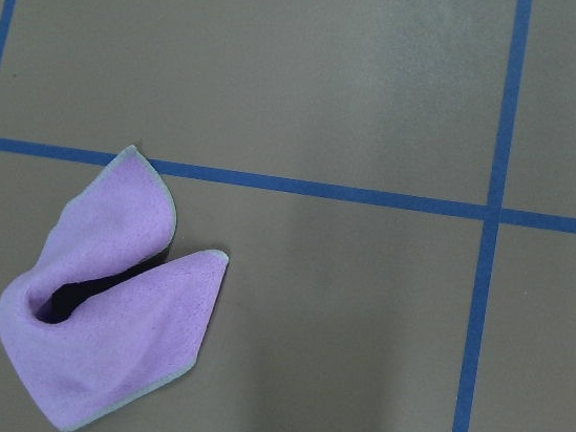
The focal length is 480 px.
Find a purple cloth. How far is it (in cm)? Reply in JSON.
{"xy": [131, 338], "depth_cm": 30.6}
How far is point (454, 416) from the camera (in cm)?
31.3
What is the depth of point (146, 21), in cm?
37.2
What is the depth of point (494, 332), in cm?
31.5
